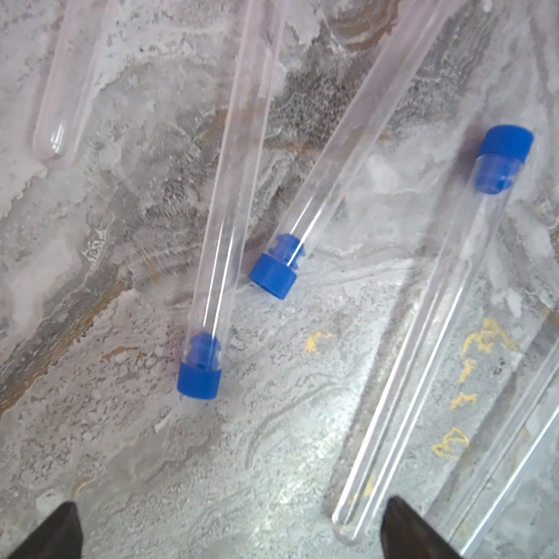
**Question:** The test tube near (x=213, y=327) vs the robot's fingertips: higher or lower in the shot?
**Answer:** higher

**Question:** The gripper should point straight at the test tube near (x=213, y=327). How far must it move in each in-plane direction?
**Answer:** left by 8 mm, then up by 15 mm

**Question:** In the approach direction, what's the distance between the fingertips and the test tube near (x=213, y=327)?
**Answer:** 64 mm

